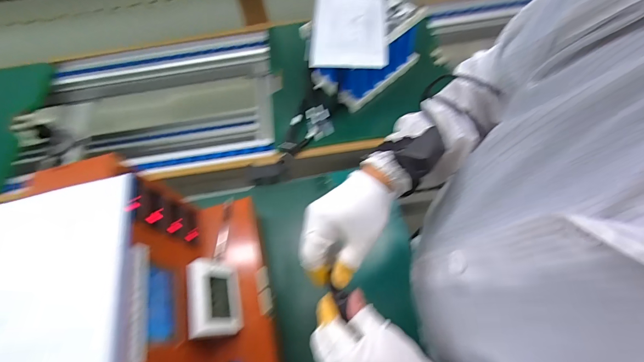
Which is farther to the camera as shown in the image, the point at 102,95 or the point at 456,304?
the point at 102,95

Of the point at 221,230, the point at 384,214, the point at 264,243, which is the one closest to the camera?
the point at 384,214

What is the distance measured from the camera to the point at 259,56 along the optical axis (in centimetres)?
106.2

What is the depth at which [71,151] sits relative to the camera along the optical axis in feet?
3.366

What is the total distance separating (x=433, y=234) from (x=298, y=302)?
0.389 m

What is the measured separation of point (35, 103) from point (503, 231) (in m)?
1.358

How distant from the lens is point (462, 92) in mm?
388

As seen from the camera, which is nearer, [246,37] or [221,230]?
[221,230]

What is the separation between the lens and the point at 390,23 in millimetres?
755

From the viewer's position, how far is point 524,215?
0.780ft

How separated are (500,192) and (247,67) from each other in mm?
986

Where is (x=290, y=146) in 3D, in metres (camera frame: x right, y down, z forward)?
(-0.076, -0.084, 0.771)

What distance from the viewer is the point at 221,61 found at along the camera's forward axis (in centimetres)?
105.7

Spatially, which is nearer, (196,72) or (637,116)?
(637,116)

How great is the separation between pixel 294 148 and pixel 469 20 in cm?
78.1

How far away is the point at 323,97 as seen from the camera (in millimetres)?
861

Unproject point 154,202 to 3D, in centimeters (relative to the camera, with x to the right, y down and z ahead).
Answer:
(-27.6, 3.6, 52.8)

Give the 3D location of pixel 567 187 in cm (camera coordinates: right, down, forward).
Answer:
(16.2, 0.5, 21.2)

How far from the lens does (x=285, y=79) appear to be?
0.942 m

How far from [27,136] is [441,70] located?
47.57 inches

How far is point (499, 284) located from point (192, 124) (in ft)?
4.477

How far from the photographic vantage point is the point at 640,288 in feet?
0.565

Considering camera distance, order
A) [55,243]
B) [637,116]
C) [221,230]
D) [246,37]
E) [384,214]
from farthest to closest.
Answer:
[246,37]
[221,230]
[55,243]
[384,214]
[637,116]
